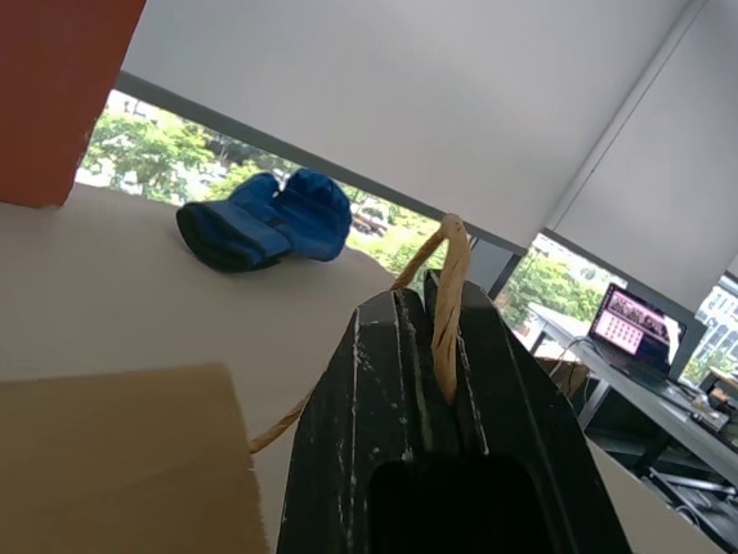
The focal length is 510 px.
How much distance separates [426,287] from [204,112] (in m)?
0.811

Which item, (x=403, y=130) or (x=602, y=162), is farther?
(x=602, y=162)

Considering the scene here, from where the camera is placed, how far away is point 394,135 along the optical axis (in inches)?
40.90

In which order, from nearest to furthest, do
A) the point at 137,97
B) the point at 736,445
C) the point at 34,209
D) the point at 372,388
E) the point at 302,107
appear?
the point at 372,388 → the point at 34,209 → the point at 137,97 → the point at 302,107 → the point at 736,445

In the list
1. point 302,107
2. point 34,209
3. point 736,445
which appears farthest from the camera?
point 736,445

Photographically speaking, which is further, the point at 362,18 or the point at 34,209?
the point at 362,18

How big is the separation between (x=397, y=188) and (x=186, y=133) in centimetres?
45.0

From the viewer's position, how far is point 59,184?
1.512ft

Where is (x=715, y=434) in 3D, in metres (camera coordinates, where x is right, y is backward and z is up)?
(0.858, -1.260, -0.392)

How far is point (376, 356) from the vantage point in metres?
0.066

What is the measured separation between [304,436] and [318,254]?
2.041 ft

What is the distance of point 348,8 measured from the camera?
0.845 metres

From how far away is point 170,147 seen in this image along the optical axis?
0.900 meters

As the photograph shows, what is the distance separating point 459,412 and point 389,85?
3.246ft

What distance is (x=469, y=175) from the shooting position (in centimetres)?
122.7

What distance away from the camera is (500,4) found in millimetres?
1015

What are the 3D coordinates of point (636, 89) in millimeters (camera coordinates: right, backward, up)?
(759, -1428, 532)

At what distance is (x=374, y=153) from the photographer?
103.5 centimetres

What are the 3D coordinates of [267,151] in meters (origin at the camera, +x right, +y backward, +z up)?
(-0.179, -0.897, 0.222)

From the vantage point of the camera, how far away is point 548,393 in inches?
2.42

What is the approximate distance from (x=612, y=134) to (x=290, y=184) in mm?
1133

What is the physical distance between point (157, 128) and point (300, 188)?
1.102 feet
